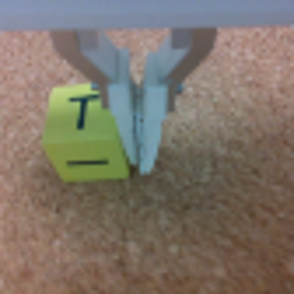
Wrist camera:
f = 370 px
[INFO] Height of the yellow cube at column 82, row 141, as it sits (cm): 3.9
